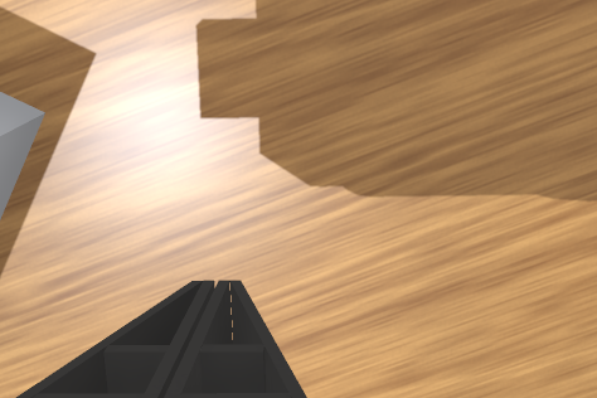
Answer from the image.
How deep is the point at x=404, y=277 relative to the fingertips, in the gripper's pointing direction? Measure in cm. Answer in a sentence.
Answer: Counting only the direction the gripper points, the point at x=404, y=277 is ahead of the jaw tips by 5.8 cm.
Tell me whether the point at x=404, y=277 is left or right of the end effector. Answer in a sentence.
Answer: To center on the point at x=404, y=277, the arm must translate right.
